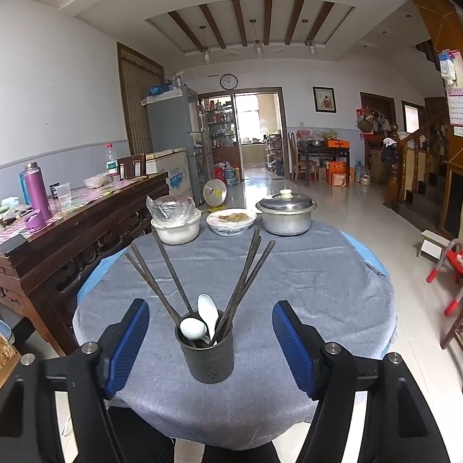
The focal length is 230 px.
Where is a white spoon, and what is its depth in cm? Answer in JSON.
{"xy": [208, 311], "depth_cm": 31.9}
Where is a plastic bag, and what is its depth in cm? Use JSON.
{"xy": [172, 210], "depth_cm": 75.3}
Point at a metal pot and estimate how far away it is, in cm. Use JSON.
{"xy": [286, 212], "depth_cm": 70.7}
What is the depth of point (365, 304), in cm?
39.9
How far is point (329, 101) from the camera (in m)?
3.617
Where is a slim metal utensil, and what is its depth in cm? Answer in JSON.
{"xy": [148, 279], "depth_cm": 30.2}
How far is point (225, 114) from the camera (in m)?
4.311
